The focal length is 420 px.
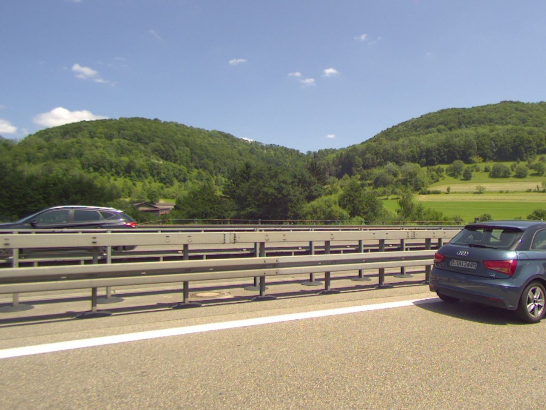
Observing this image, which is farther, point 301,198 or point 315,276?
point 301,198

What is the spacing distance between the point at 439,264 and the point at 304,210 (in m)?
66.7

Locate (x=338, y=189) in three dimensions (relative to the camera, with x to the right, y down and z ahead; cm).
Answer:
(1207, -276, 7588)

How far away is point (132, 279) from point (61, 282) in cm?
87

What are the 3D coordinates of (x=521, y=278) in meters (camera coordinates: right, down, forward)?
(3.56, 1.01, 5.65)

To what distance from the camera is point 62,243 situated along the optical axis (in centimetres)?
611

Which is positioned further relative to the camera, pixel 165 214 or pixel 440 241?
pixel 165 214

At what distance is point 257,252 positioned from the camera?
8.72 m

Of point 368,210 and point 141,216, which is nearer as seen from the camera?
point 141,216

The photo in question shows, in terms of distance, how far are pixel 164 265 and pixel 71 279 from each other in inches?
47.0

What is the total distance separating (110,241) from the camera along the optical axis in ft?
20.9

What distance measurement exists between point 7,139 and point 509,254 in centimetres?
1684

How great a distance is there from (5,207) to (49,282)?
12.3 meters

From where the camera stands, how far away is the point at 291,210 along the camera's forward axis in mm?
78333

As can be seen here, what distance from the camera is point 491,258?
5.35 meters

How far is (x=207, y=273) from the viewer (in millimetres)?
6696

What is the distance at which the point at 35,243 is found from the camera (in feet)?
19.5

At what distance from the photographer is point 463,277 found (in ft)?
18.1

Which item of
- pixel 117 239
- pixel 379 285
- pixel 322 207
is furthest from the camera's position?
pixel 322 207

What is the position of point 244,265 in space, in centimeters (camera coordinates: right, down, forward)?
(-45, 95, 700)

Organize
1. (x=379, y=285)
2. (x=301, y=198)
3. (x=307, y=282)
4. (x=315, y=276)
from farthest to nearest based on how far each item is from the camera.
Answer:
(x=301, y=198) → (x=315, y=276) → (x=307, y=282) → (x=379, y=285)

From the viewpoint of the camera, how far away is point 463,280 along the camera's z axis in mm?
5497

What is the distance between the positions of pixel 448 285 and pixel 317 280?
153 inches
